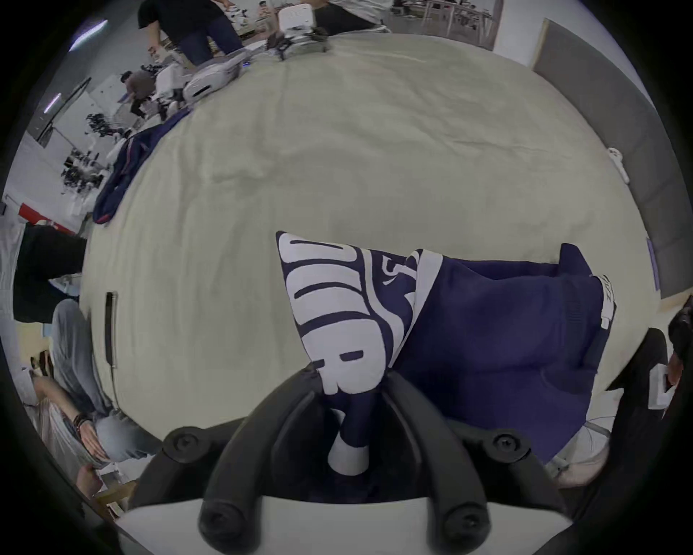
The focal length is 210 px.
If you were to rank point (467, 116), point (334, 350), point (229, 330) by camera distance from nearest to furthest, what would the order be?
point (334, 350)
point (229, 330)
point (467, 116)

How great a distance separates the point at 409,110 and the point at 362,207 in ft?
0.609

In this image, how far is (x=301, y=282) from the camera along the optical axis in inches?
3.26

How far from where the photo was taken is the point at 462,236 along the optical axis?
0.567ft

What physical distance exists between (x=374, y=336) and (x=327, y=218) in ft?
0.465

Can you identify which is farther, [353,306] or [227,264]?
[227,264]

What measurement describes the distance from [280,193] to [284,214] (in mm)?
28

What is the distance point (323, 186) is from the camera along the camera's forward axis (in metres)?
0.198

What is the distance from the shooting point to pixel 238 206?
20.6 cm

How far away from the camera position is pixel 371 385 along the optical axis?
73 mm

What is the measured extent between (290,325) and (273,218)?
109 millimetres

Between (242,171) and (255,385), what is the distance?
25.0cm

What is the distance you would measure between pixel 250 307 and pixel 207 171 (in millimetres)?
223

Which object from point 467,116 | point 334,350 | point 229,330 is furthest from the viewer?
point 467,116

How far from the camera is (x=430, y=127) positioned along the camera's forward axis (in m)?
0.207

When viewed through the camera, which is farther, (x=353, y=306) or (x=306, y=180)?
(x=306, y=180)

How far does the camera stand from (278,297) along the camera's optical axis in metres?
0.179

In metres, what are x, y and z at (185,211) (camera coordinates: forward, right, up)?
(0.219, -0.225, 0.094)

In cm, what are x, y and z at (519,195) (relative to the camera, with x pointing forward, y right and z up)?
(17.6, 20.9, 10.0)

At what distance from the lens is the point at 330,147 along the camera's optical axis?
0.210 m

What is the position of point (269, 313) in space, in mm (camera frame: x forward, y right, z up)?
(177, -71, -32)

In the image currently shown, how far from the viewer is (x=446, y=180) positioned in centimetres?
18.7
